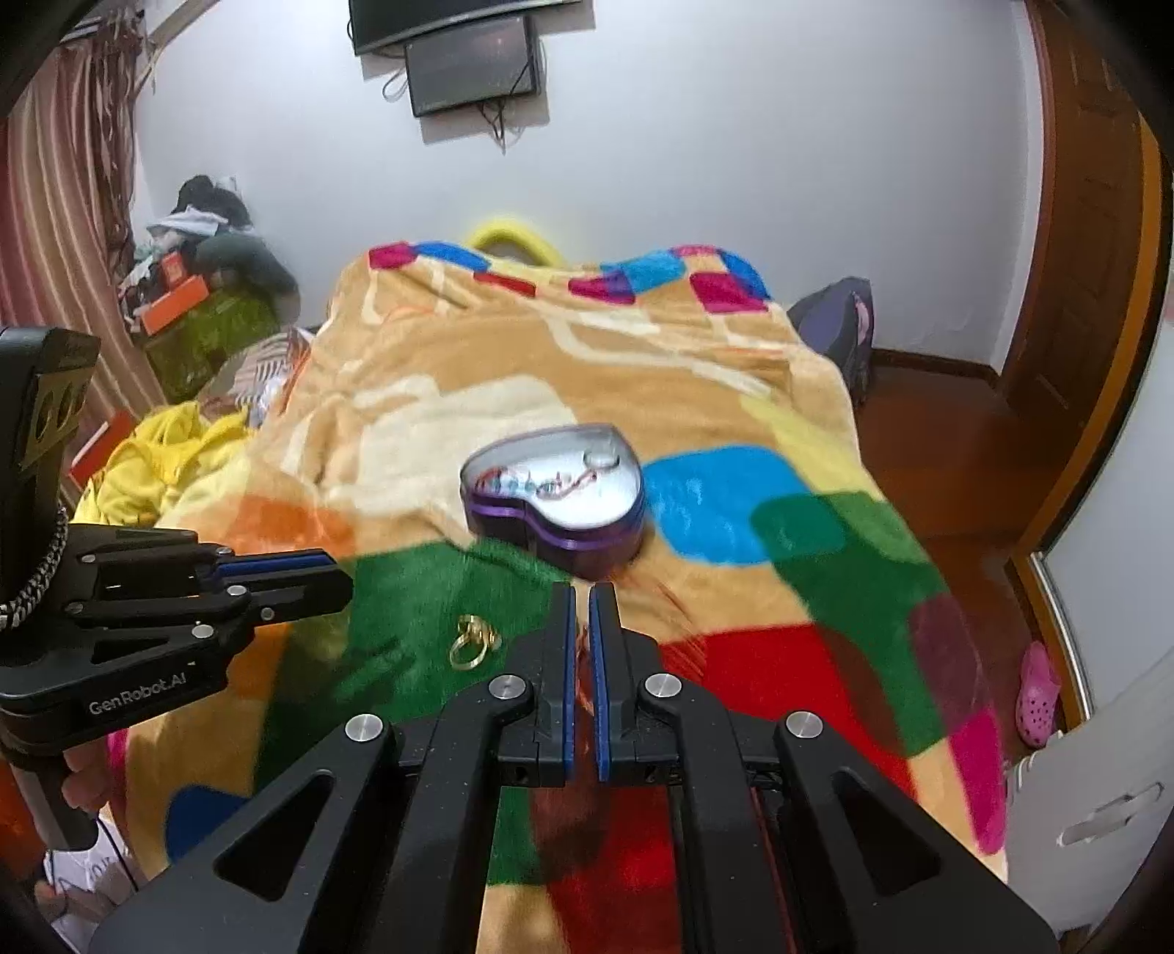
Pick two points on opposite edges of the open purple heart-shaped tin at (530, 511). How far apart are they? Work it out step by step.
Physical size ≈ 9.5 cm
Edge pixels: (467, 523), (645, 492)
Size in the image = √((645 − 467)² + (523 − 492)²) = 181 px
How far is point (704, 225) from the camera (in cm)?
123.2
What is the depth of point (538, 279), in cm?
76.2
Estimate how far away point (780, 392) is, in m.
0.46
